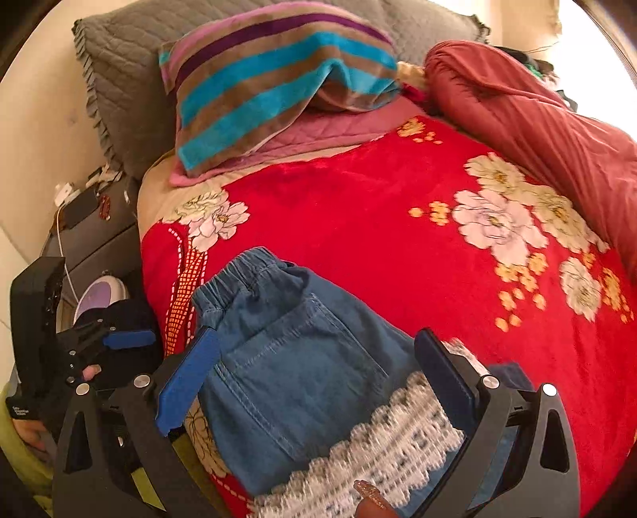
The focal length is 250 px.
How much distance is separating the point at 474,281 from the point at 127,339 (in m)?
0.371

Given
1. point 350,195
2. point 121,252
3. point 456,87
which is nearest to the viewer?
point 350,195

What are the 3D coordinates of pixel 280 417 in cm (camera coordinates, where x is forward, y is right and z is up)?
(15.3, -2.6, -11.3)

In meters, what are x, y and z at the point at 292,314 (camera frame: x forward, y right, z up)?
(0.187, -0.018, -0.041)

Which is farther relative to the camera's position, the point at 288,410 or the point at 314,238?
the point at 314,238

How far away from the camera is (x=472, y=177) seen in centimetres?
35.4

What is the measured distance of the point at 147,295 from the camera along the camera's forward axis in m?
0.283

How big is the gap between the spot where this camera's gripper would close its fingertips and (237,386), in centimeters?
8.2

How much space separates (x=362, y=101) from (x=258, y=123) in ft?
0.810

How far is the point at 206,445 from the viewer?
0.159 metres

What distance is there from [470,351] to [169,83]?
71.7 cm

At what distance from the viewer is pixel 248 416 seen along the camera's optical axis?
0.145 m

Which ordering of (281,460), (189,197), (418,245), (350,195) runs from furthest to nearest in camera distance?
(189,197)
(350,195)
(418,245)
(281,460)

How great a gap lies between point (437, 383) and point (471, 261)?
8.61 inches

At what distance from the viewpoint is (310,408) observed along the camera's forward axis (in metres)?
0.162

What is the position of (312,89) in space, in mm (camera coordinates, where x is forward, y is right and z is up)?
(369, -6, 320)

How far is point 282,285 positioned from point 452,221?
9.62 inches

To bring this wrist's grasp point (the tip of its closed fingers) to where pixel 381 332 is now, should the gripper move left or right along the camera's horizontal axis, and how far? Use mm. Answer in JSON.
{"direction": "right", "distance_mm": 53}

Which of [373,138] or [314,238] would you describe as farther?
[373,138]

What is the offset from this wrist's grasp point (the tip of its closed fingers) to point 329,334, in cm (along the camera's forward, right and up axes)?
(6.3, 1.0, -2.1)

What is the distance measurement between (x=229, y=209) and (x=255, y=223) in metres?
0.068

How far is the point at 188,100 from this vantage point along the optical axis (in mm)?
362

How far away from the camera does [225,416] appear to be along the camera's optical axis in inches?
5.57

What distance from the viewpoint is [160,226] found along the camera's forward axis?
0.338 metres

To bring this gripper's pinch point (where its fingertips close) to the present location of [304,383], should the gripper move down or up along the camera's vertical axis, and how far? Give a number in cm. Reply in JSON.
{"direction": "down", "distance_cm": 5.5}

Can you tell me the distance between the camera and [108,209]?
49.2 cm

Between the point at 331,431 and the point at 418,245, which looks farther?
the point at 418,245
